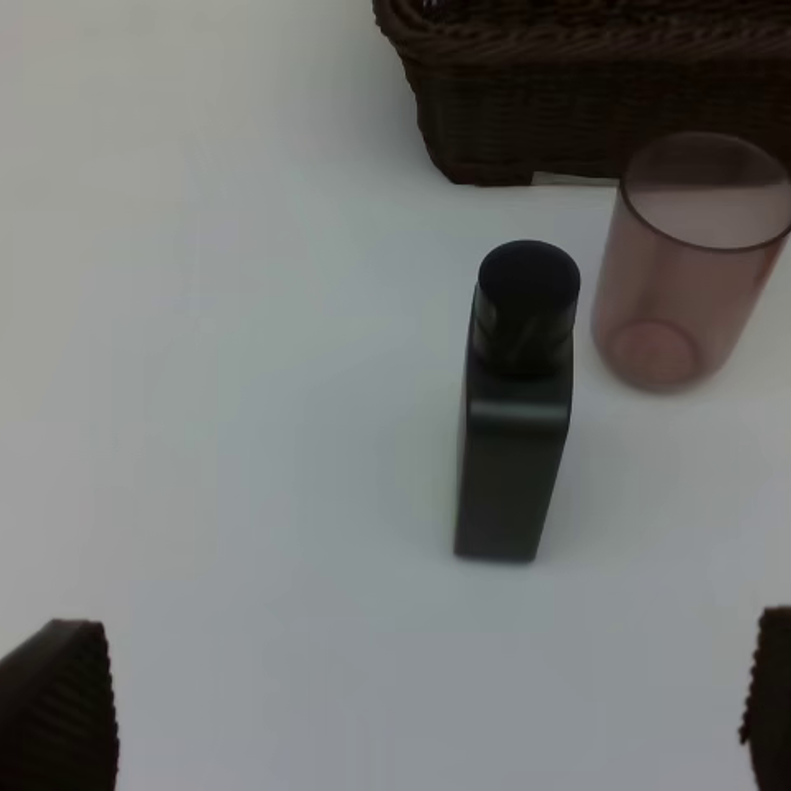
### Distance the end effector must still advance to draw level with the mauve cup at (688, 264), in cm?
25.3

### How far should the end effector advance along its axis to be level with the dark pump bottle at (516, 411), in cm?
18.4

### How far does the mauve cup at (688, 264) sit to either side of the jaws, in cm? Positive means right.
10.2

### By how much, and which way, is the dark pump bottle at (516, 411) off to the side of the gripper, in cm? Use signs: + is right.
3.3

